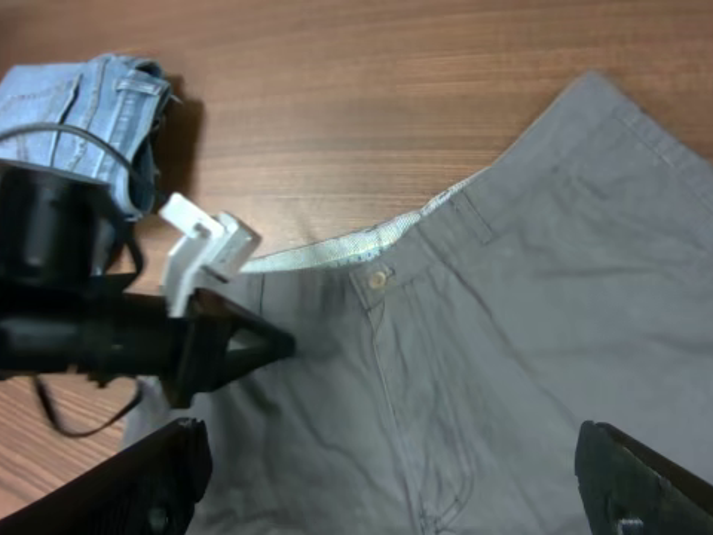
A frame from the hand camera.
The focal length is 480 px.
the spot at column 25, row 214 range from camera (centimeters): 27.4
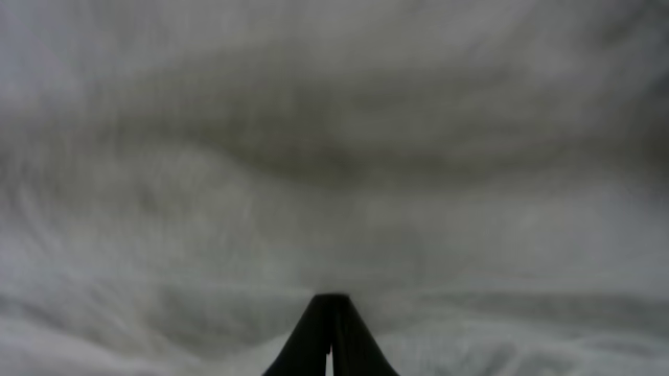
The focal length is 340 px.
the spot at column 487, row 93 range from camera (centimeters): 8.5
